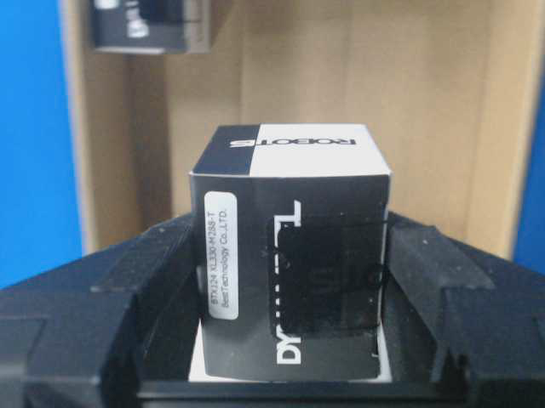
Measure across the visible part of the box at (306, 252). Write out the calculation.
Real size ~ 4.5 cm
Endpoints: (196, 252), (383, 252)
Size in pixels = 383 - 196 = 187 px
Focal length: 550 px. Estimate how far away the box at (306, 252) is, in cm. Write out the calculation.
Depth = focal length * real size / size in pixels = 550 * 4.5 / 187 = 13.2 cm
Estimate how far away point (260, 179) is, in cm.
12.6
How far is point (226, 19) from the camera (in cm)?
31.1
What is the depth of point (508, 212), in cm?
27.4
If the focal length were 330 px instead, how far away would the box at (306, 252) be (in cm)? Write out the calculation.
Depth = focal length * real size / size in pixels = 330 * 4.5 / 187 = 7.9 cm
